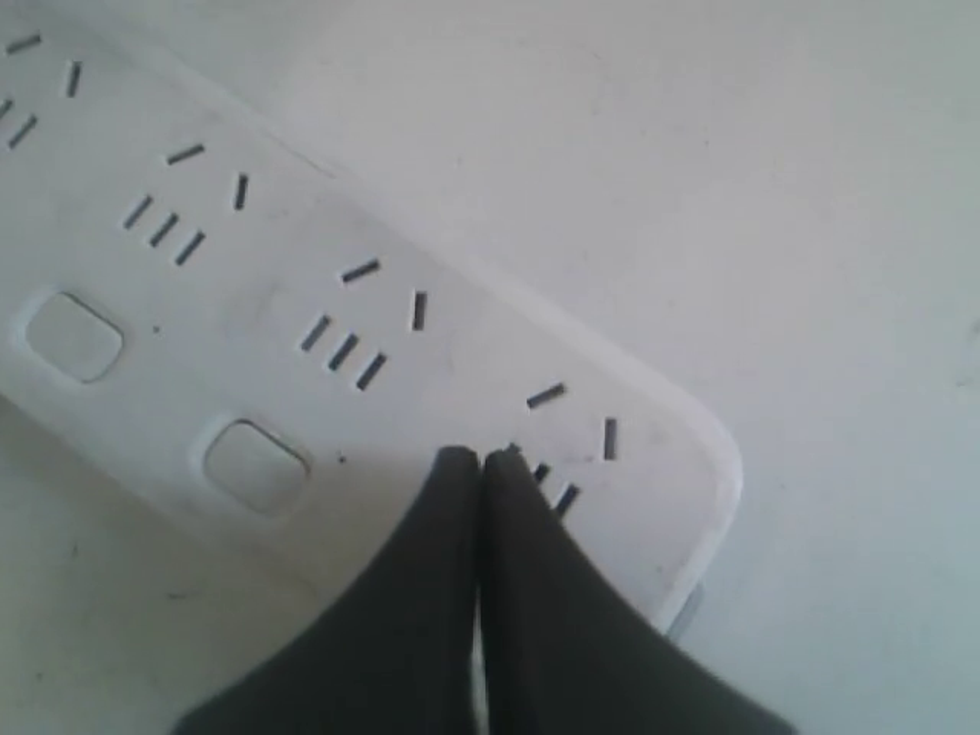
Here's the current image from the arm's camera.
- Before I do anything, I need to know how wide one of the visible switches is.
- 1.4 centimeters
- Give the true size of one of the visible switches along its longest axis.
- 2.0 centimeters
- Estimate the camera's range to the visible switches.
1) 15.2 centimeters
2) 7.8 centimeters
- 1
